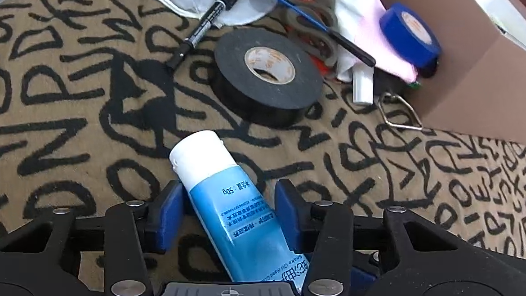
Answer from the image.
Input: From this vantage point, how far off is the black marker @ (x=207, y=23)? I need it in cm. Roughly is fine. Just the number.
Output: 25
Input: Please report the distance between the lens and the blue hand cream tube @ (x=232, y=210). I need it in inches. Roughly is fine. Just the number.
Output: 5
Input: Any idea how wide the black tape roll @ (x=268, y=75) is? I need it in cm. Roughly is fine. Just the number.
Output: 7
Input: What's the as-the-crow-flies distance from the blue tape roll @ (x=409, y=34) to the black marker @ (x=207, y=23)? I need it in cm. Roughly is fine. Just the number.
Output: 16
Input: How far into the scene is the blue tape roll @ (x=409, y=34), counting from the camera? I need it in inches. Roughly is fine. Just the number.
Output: 9
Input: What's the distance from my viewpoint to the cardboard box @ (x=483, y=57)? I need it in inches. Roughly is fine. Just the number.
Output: 8
